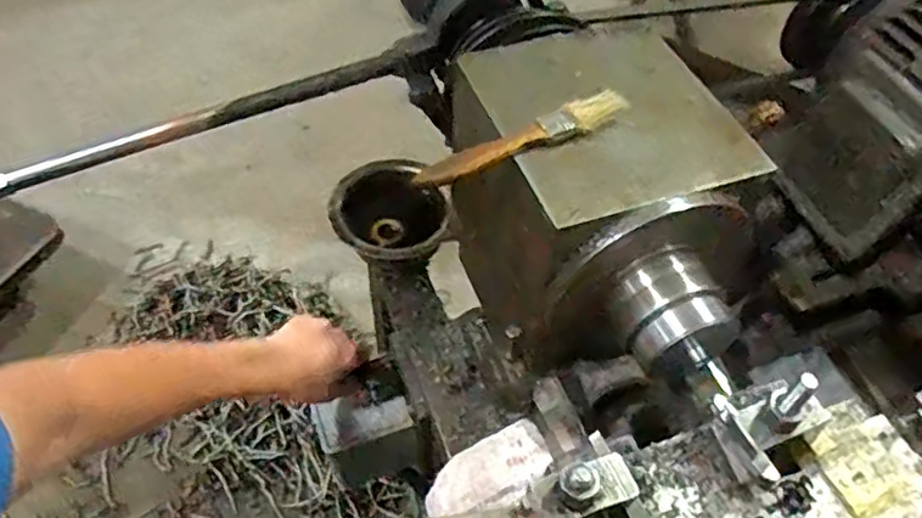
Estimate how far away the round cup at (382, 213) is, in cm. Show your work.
Edge pixels: (327, 211), (450, 211)
Real size ≈ 13.1 cm
Size in the image = 450 - 327 = 123 px
Focal length ≈ 710 px
Depth = focal length · real size / size in the image = 710 · 13.1 / 123 = 75.6 cm
